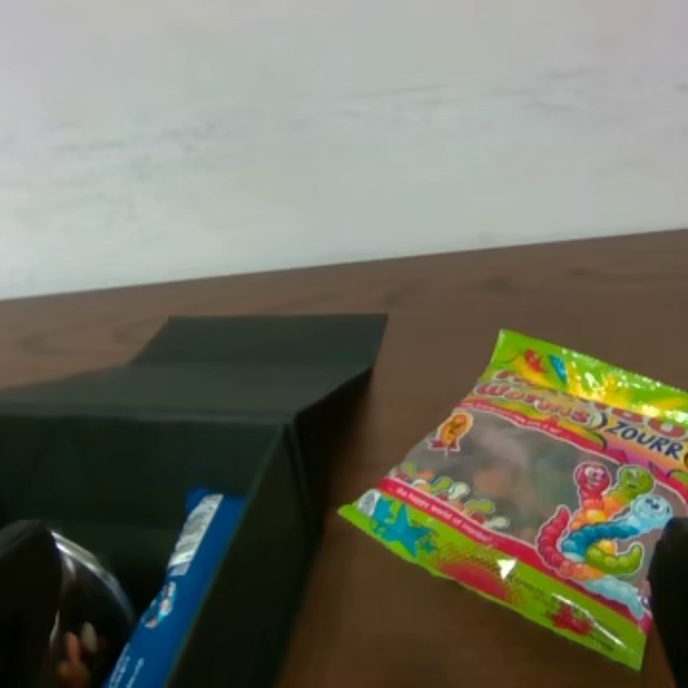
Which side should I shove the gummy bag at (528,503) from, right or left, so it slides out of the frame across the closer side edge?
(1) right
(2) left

2

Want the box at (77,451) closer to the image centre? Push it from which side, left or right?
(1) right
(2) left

2

